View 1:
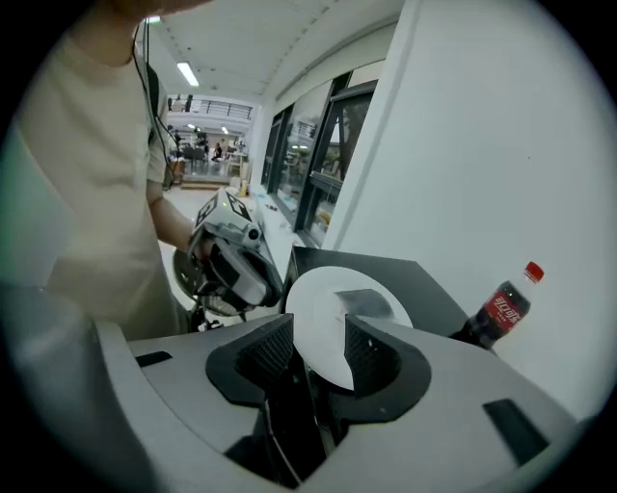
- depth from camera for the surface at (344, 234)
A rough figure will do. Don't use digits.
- Sixty-seven centimetres
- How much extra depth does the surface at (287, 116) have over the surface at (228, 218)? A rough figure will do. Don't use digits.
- One hundred ninety-one centimetres
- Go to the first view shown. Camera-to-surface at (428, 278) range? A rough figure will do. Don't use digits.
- Thirty-one centimetres
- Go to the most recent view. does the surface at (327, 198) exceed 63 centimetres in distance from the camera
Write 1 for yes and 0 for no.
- 1
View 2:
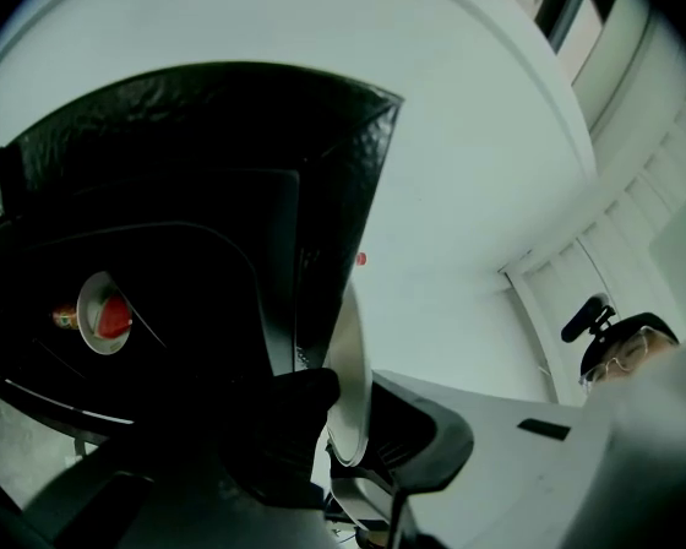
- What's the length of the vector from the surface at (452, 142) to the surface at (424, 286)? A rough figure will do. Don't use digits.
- Seventy-five centimetres
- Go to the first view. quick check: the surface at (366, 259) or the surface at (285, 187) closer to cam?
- The surface at (366, 259)
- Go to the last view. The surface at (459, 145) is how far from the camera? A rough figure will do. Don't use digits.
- Thirty-nine centimetres
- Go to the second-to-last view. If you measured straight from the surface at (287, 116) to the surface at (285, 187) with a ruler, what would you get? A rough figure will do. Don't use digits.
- One hundred thirty-eight centimetres
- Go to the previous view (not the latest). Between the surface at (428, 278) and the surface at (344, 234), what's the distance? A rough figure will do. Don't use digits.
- Forty-one centimetres
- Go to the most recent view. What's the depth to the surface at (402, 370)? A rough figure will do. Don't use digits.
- Seventy-three centimetres
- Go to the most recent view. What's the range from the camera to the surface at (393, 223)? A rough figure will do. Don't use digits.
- Sixty centimetres
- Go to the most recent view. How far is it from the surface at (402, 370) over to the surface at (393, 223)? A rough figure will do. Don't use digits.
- Sixty-one centimetres
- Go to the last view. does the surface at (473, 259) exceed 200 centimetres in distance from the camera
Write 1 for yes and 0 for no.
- 0
